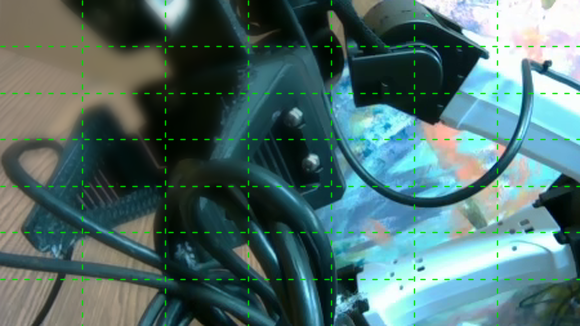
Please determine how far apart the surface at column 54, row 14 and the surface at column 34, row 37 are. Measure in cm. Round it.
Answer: ~6 cm.
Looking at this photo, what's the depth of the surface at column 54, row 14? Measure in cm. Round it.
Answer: ~78 cm.
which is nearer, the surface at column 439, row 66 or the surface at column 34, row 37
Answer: The surface at column 439, row 66.
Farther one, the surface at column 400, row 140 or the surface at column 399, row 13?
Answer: The surface at column 400, row 140.
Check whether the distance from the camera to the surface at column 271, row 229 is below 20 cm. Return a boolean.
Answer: True
